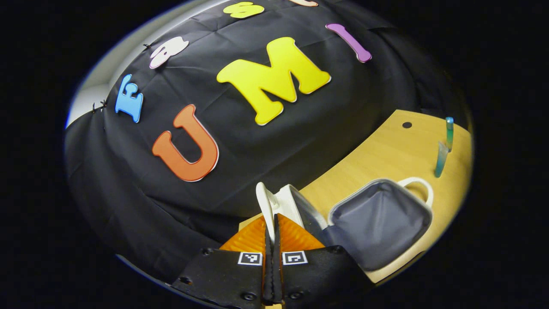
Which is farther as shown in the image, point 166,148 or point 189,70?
point 166,148

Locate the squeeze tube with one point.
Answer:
[440, 160]

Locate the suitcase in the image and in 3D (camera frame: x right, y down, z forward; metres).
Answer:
[378, 222], at (0.273, 0.199, 0.234)

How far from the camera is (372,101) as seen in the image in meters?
0.451

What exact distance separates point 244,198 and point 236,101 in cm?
41.8

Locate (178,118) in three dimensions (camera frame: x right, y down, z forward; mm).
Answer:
(-344, -154, 383)

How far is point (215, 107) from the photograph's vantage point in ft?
1.303

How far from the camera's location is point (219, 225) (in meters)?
0.550

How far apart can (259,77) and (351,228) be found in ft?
1.910

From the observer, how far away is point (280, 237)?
0.087m

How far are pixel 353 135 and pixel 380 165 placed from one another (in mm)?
187

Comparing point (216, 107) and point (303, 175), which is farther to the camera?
point (303, 175)

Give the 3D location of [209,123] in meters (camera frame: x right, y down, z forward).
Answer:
(-0.218, -0.125, 0.410)

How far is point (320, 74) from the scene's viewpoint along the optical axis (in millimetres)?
390

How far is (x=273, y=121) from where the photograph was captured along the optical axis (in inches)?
17.29

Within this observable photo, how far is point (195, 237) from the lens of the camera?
1.478ft

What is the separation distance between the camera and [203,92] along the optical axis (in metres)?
0.372

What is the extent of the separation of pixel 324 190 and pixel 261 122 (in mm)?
361
